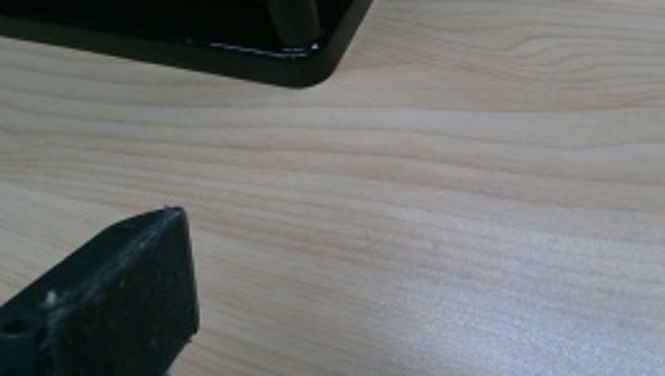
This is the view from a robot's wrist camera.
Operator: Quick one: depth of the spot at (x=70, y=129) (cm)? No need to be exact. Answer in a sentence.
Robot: Relative to the camera, the spot at (x=70, y=129) sits at a depth of 20 centimeters.
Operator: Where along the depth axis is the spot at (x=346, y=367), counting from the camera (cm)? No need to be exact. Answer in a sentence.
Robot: Seen from the camera, the spot at (x=346, y=367) lies at a depth of 13 centimeters.
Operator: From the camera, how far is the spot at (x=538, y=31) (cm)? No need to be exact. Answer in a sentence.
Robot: The spot at (x=538, y=31) sits 20 centimeters from the camera.
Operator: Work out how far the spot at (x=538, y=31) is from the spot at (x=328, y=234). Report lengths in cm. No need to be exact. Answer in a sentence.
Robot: Going straight from the spot at (x=538, y=31) to the spot at (x=328, y=234) covers 11 centimeters.
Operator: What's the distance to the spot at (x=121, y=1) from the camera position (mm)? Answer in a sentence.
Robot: Measured from the camera, the spot at (x=121, y=1) is 225 millimeters away.
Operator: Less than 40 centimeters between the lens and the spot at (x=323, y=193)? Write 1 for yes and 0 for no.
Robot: 1
